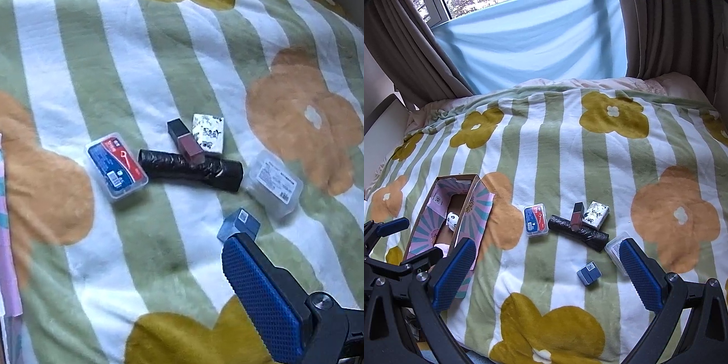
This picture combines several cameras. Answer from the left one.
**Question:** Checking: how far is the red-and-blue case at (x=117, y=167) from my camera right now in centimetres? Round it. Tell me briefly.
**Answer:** About 37 cm.

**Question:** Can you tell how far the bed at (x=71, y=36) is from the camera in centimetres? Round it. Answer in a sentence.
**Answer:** I'd estimate 43 cm.

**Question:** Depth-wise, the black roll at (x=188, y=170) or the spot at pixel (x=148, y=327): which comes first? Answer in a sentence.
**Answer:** The spot at pixel (x=148, y=327) is closest.

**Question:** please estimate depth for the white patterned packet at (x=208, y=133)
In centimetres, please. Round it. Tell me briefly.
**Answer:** Close to 44 cm.

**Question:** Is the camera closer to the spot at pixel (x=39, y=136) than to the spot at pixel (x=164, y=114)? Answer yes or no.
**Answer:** yes

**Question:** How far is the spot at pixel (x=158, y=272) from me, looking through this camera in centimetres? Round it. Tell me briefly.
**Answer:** Roughly 37 cm from the viewpoint.

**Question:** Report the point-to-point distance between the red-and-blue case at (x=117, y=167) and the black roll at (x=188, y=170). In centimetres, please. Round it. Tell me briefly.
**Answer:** Close to 10 cm.

